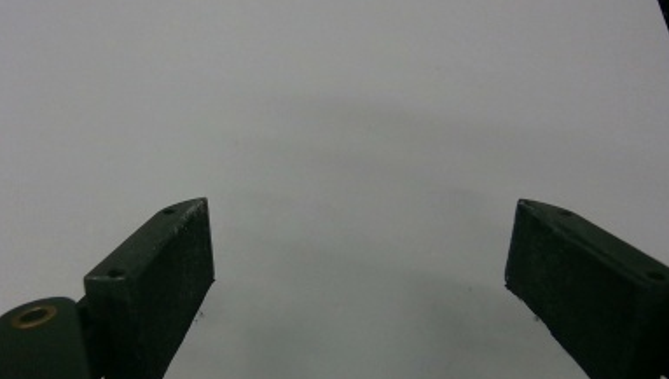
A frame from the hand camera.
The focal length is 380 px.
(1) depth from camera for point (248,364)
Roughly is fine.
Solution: 11 cm
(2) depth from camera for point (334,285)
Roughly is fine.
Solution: 12 cm
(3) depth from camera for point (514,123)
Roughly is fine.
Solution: 16 cm
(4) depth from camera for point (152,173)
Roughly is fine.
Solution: 14 cm
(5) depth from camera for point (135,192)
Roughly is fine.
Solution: 14 cm
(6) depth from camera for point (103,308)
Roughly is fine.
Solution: 6 cm
